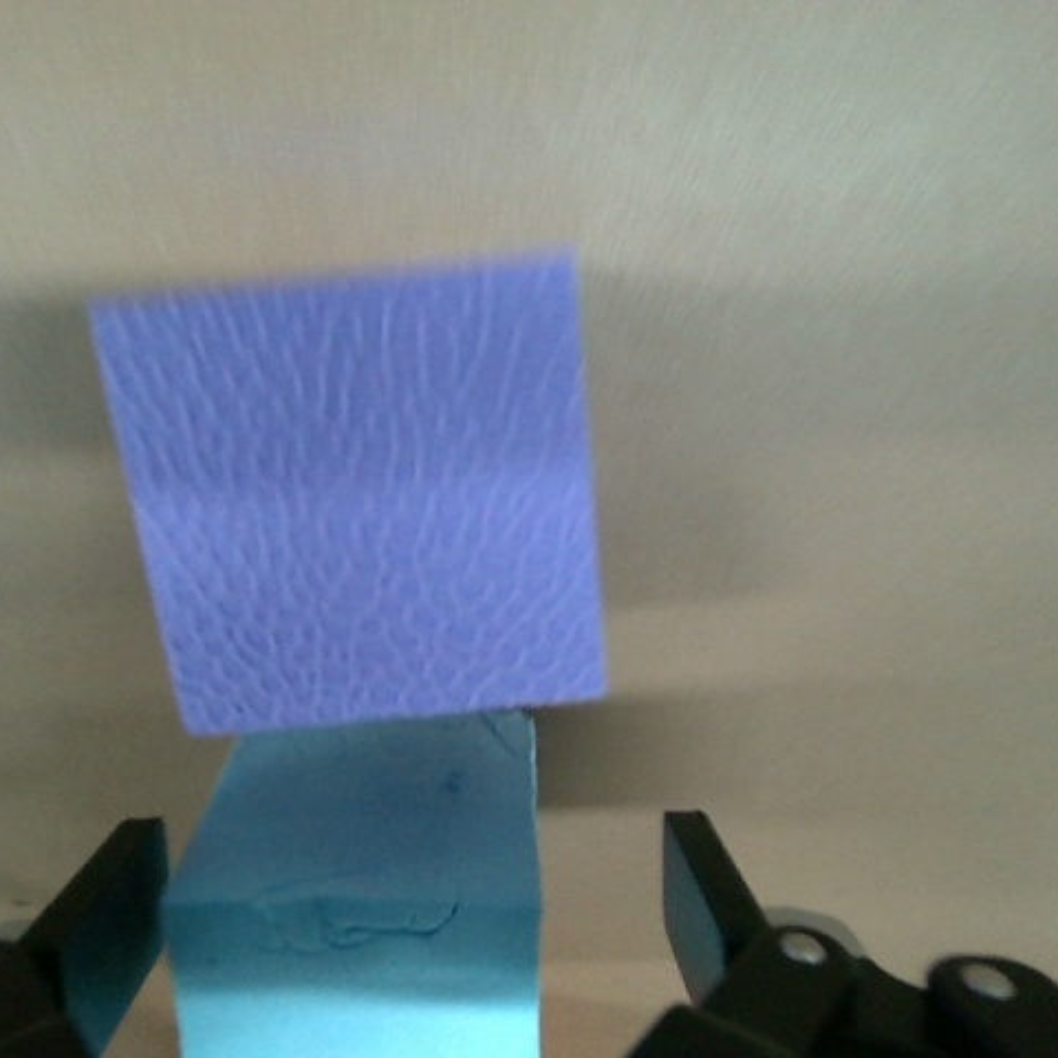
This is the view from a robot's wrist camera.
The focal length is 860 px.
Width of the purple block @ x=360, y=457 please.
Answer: Approximately 2.3 in.
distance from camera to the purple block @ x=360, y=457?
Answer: Approximately 4.3 in.
